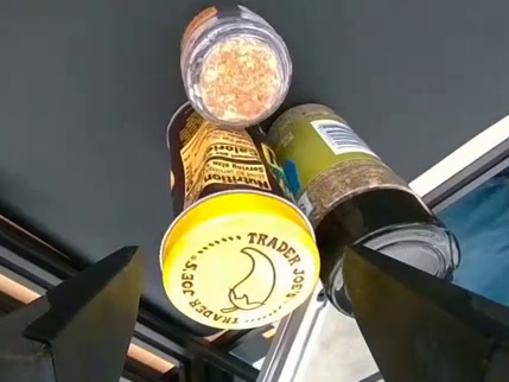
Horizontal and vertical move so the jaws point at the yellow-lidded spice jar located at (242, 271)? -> Right: 0.2 centimetres, down: 0.3 centimetres.
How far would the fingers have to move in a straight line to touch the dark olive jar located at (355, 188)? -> 5.4 centimetres.
